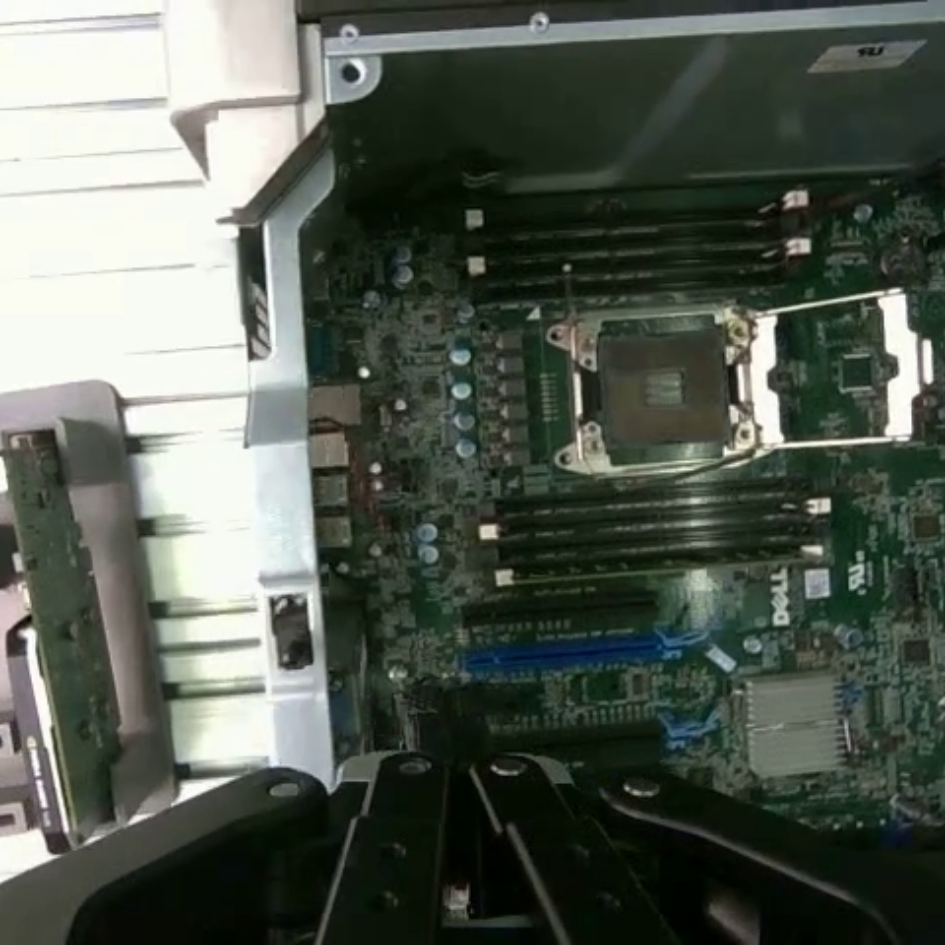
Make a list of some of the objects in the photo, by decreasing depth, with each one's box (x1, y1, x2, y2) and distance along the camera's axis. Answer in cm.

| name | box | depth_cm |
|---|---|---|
| blue plastic part | [880, 821, 912, 849] | 35.8 |
| silver heatsink | [744, 673, 845, 778] | 35.1 |
| blue plastic part | [658, 707, 721, 750] | 35.0 |
| blue plastic part | [461, 630, 709, 677] | 34.9 |
| blue plastic part | [305, 325, 339, 376] | 34.7 |

